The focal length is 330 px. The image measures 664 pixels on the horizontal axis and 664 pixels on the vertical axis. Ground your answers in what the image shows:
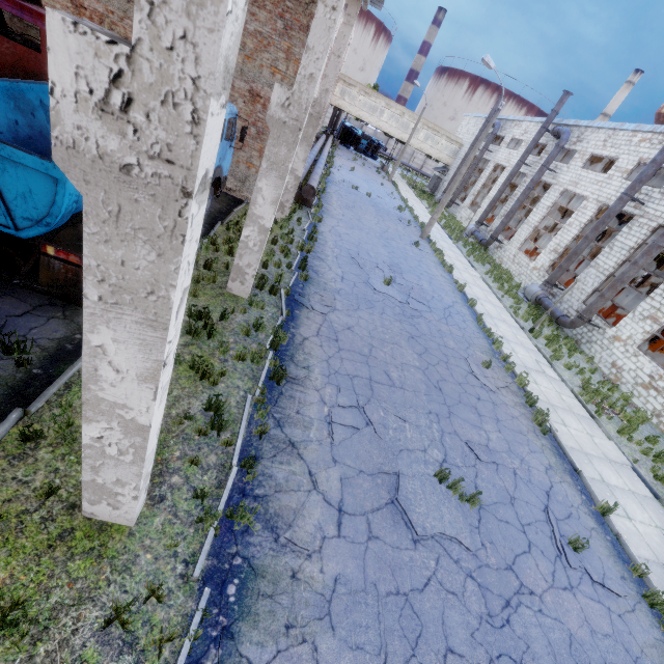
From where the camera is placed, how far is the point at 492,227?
105 ft

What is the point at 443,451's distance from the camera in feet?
25.0

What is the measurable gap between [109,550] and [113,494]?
2.54 ft

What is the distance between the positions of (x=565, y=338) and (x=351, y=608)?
1915 cm

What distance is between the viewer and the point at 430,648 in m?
4.50

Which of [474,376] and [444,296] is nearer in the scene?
[474,376]

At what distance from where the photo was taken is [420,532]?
5.66m

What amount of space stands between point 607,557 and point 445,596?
4709mm

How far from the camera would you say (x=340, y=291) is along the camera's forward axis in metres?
11.9

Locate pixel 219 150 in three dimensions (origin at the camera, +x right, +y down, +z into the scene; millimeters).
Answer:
(-3486, -5606, 10281)

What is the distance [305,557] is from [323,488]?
110 centimetres

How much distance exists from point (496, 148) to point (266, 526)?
43961mm

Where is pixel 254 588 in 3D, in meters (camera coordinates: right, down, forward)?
(-0.98, 3.27, 4.23)

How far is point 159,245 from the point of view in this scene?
2098 mm

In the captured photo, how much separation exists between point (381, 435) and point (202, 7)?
274 inches

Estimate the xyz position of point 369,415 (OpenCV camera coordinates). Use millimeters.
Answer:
(845, 1864, 7410)

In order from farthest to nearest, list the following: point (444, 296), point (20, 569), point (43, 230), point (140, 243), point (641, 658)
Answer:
point (444, 296), point (641, 658), point (43, 230), point (20, 569), point (140, 243)

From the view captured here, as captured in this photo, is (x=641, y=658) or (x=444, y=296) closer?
(x=641, y=658)

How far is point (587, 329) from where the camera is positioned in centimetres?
1900

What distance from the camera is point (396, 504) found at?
6.04 m

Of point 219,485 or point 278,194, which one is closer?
point 219,485

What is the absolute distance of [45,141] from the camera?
6.92m

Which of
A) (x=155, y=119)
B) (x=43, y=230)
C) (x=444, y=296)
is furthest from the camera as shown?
(x=444, y=296)
